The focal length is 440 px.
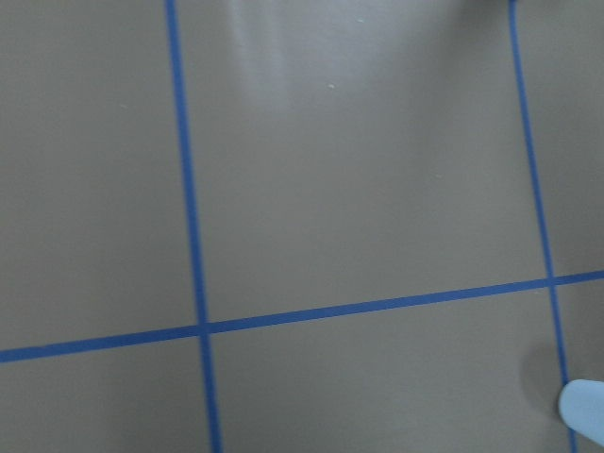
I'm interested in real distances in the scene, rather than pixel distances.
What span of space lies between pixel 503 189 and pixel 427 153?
0.103 metres

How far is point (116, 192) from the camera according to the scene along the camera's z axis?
0.408 metres

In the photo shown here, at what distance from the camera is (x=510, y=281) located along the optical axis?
0.502 meters

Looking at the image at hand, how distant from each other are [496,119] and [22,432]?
0.578 metres

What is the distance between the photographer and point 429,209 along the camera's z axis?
1.594 ft

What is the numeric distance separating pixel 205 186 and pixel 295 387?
0.216 m

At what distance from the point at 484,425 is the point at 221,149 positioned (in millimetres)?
407

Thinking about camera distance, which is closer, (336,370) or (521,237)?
(336,370)

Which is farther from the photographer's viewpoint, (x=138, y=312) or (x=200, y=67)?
(x=200, y=67)

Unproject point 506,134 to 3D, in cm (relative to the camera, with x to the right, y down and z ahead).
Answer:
(24.3, -11.2, 52.0)

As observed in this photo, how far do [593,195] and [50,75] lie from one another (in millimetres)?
619

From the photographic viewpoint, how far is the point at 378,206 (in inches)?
18.55

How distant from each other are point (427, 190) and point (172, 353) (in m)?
0.314

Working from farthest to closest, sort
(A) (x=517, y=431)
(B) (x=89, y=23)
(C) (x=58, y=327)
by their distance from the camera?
(A) (x=517, y=431)
(B) (x=89, y=23)
(C) (x=58, y=327)

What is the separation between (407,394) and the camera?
0.458m

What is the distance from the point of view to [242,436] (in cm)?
41.3

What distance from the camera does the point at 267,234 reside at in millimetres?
439

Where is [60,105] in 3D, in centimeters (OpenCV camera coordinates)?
(-22.2, -11.4, 40.3)

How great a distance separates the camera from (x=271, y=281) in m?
0.435

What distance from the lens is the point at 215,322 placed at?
41.8cm

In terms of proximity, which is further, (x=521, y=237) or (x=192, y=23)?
(x=521, y=237)

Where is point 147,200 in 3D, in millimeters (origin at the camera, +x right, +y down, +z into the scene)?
(-146, -26, 414)

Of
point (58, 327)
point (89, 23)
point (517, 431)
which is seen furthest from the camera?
point (517, 431)
